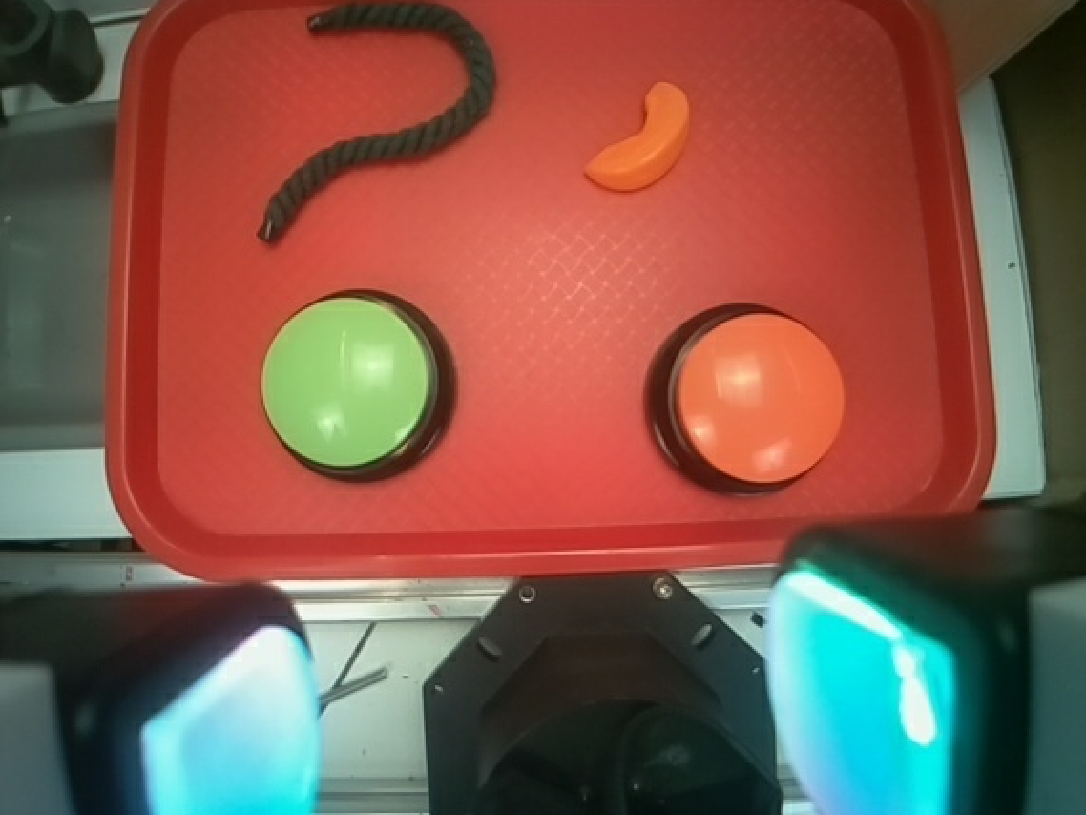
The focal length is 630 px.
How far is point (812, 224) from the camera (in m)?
0.31
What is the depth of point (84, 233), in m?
0.34
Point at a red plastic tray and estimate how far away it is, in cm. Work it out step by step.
Pixel: (539, 514)
Edges: (114, 267), (975, 253)
Apparent span = √((975 − 114)² + (267 − 253)²) = 861 px
Actual span ≈ 43.0 cm
Distance from the camera = focal length × actual span ÷ apparent span = 630 × 43.0 ÷ 861 = 31.5 cm
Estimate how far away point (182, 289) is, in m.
0.32
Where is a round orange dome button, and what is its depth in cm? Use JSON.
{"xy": [754, 396], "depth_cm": 27.1}
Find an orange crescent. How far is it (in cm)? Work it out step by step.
Pixel: (644, 142)
Edges: (610, 189), (685, 98)
Apparent span = √((685 − 610)² + (189 − 98)²) = 118 px
Actual span ≈ 6.0 cm
Distance from the camera = focal length × actual span ÷ apparent span = 630 × 6.0 ÷ 118 = 32.0 cm
